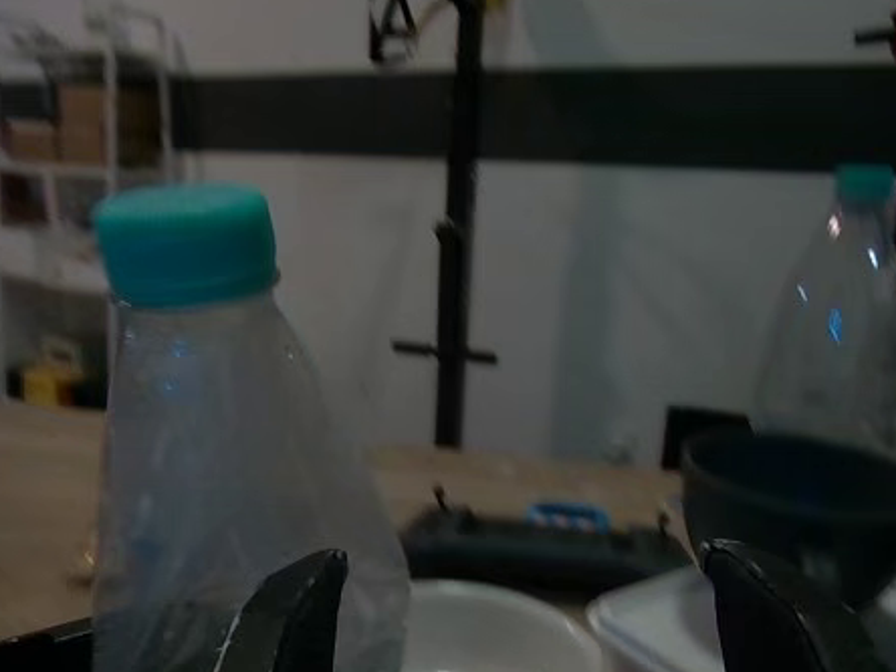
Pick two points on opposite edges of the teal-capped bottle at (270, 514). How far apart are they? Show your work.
True size ≈ 6.0 cm
Edges: (100, 513), (387, 515)
Size in pixels = √((387 - 100)² + (515 - 513)²) = 287 px
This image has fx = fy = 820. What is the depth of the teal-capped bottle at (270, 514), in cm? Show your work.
Distance = focal length · true size / size in pixels = 820 · 6.0 / 287 = 17.1 cm
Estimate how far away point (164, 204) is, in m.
0.149
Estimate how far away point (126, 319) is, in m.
0.153
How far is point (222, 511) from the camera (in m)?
0.158
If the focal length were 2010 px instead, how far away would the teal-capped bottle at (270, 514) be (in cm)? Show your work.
Distance = focal length · true size / size in pixels = 2010 · 6.0 / 287 = 42.0 cm
